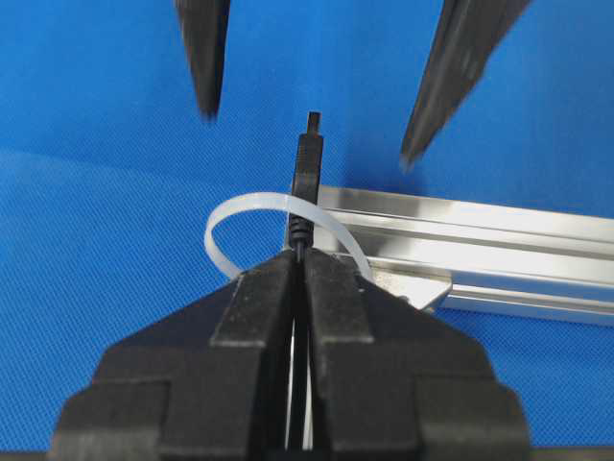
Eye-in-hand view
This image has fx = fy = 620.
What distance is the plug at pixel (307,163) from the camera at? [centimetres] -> 15.7
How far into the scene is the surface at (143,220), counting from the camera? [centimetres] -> 23.0
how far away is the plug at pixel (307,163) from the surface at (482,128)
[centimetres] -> 12.7
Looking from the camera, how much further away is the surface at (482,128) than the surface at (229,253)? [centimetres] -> 3.4
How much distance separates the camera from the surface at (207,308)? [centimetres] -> 10.7
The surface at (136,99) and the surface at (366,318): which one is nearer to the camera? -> surface at (366,318)
